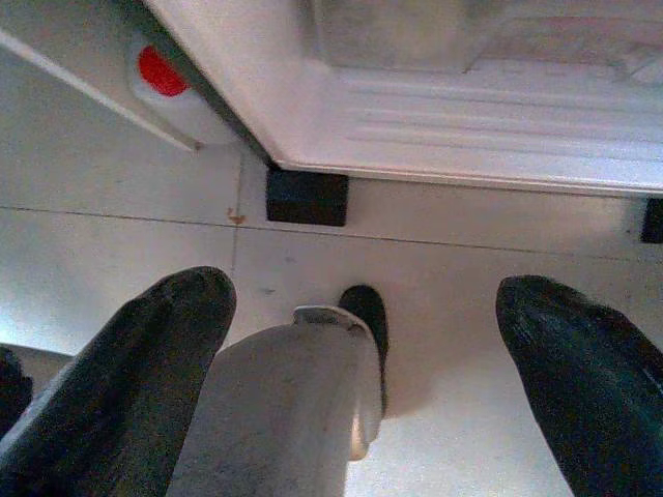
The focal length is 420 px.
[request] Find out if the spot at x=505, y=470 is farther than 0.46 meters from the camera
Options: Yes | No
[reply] Yes
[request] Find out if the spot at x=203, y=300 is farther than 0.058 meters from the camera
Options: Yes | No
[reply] Yes
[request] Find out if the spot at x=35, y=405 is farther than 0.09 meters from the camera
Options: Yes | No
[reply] No
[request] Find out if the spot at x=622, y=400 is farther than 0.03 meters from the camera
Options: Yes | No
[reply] Yes
